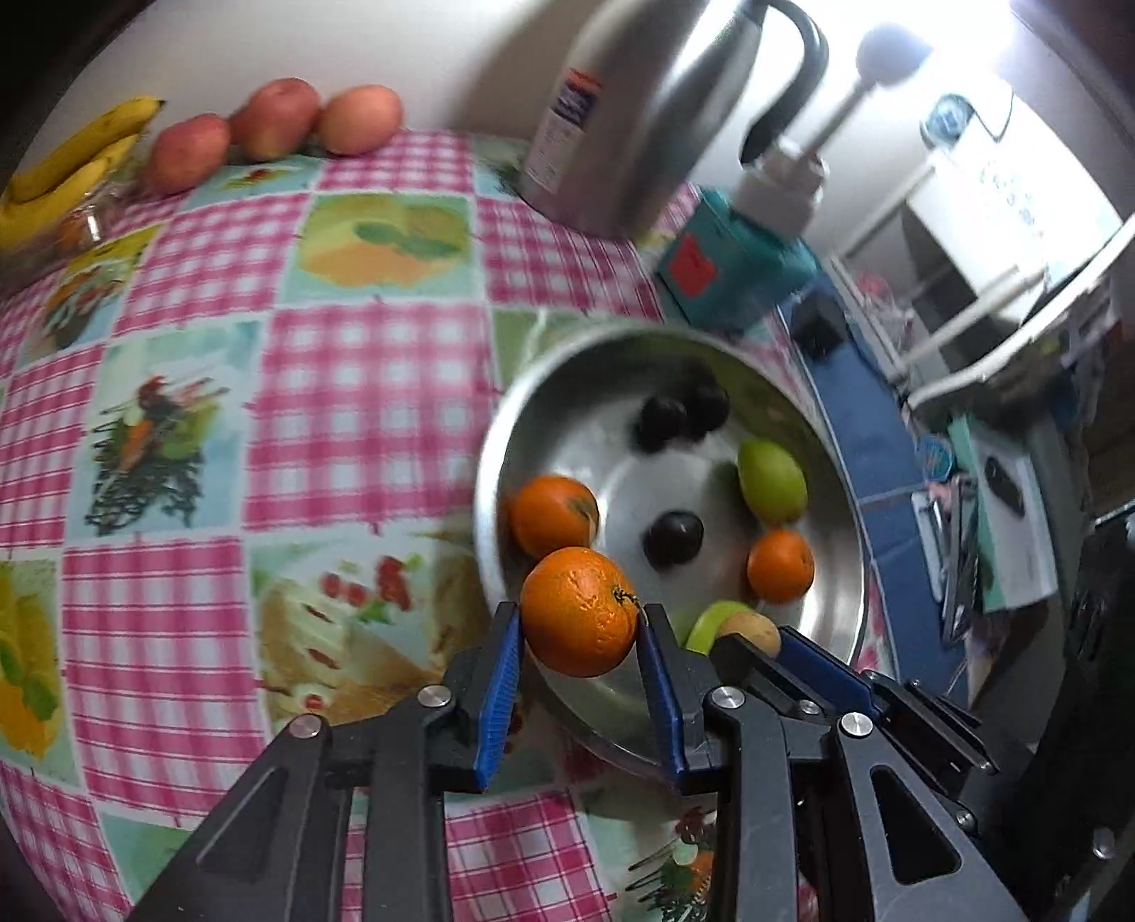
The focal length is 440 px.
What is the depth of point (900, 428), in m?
0.380
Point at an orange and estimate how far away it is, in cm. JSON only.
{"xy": [577, 600], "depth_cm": 11.4}
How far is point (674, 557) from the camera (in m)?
0.203
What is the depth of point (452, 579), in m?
0.173
